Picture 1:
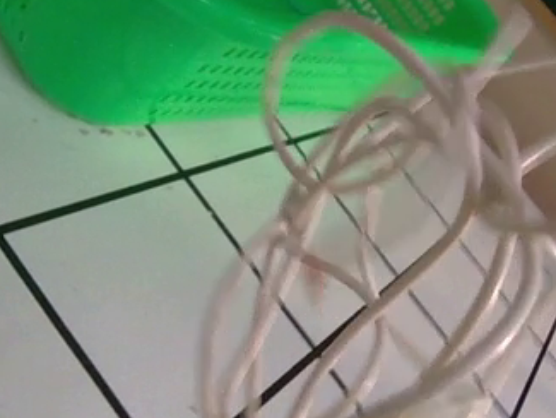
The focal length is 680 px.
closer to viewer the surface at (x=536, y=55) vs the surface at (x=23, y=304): The surface at (x=23, y=304)
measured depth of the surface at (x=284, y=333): 0.29m
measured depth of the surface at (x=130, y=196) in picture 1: 0.28m
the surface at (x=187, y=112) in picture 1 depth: 0.31m
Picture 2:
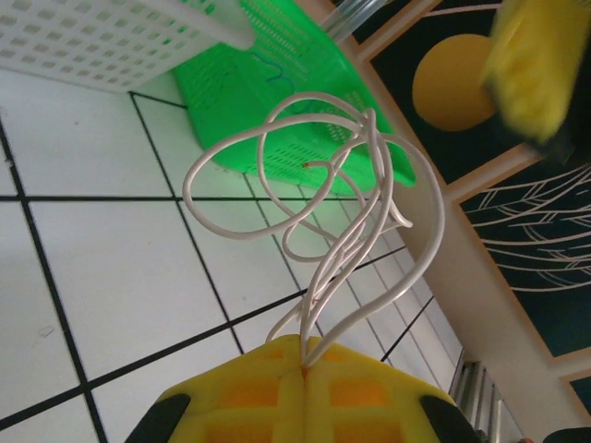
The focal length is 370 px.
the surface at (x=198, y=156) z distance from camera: 0.32m
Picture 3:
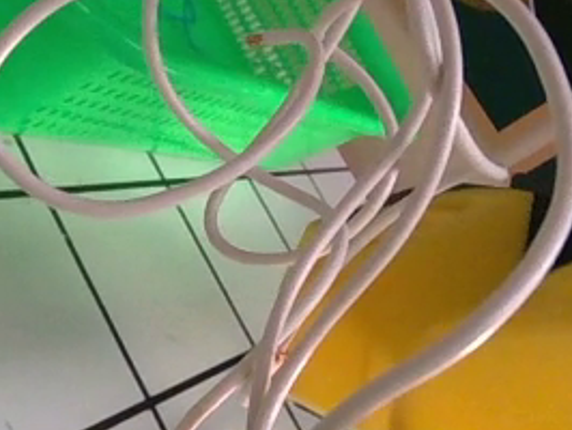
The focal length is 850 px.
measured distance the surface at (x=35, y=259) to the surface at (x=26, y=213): 0.02m
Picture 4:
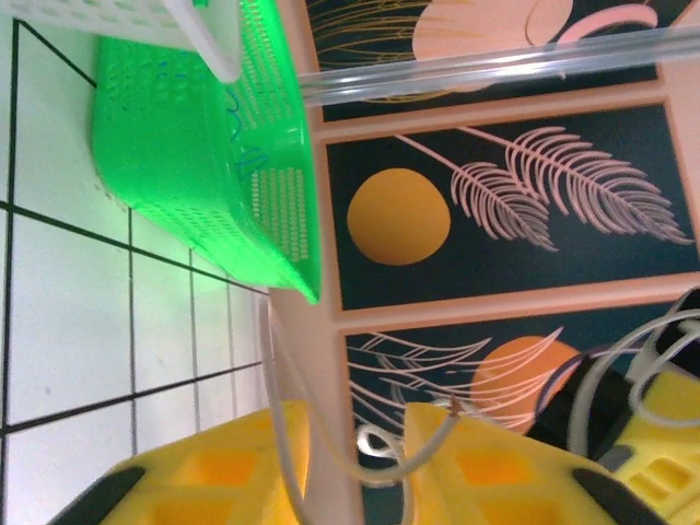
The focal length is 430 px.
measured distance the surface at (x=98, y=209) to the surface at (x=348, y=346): 0.52m
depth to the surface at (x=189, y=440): 0.07m
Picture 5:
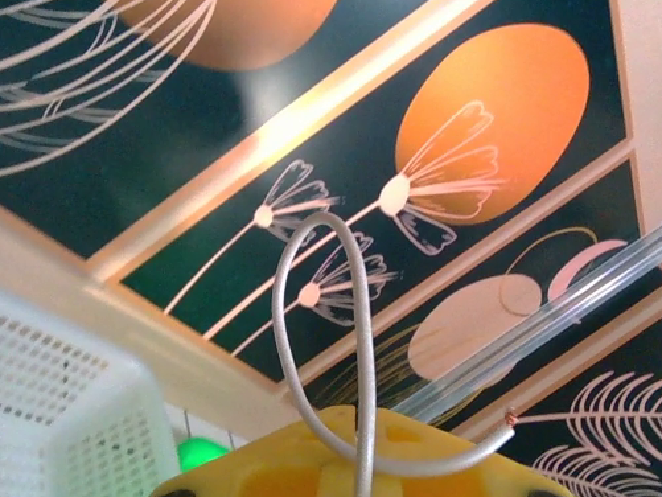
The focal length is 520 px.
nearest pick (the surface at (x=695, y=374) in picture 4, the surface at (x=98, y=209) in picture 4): The surface at (x=695, y=374) in picture 4
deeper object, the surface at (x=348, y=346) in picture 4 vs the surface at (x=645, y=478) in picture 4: The surface at (x=348, y=346) in picture 4
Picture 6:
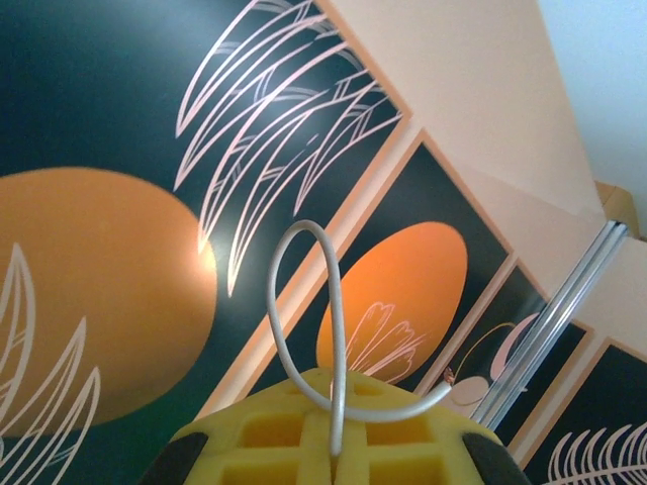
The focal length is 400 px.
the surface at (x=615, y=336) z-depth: 0.74m
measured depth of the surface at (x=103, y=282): 0.30m
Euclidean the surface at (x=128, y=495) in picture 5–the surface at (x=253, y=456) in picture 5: 0.44m
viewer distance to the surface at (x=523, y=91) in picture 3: 0.73m
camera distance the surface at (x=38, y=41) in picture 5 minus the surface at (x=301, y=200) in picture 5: -0.18m
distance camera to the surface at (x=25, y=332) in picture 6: 0.29m
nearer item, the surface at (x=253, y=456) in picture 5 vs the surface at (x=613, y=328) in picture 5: The surface at (x=253, y=456) in picture 5
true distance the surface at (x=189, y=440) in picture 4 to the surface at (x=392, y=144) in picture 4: 0.77m
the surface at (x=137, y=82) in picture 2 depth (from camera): 0.26m
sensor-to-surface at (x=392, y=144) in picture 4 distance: 0.79m
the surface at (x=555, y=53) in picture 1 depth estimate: 0.64m
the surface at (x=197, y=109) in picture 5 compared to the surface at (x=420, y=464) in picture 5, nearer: The surface at (x=420, y=464) in picture 5
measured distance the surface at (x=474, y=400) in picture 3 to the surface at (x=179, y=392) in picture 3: 0.28m
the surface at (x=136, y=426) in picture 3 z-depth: 0.33m
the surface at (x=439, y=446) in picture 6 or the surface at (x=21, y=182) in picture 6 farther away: The surface at (x=21, y=182) in picture 6
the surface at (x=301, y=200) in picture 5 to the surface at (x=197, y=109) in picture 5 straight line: 0.16m
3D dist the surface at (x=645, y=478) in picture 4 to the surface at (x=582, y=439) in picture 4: 0.05m
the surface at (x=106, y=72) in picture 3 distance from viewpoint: 0.31m
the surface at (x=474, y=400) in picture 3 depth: 0.11m
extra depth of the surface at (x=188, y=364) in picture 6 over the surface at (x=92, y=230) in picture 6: 0.09m
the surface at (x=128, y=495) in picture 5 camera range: 0.45m
